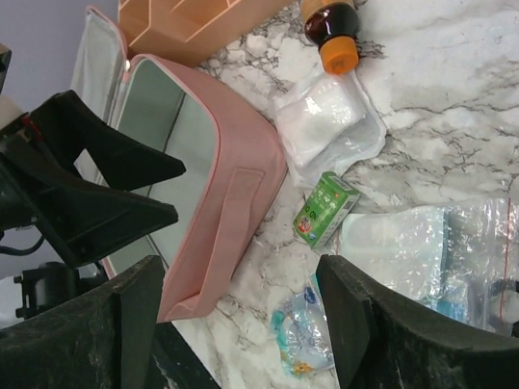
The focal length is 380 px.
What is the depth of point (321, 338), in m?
0.314
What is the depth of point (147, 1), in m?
0.449
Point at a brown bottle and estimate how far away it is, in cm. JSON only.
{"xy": [330, 20], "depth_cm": 29.5}
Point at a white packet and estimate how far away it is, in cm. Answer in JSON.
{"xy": [330, 128], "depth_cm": 30.4}
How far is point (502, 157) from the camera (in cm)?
23.8
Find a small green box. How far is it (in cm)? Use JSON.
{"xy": [332, 197], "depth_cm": 30.5}
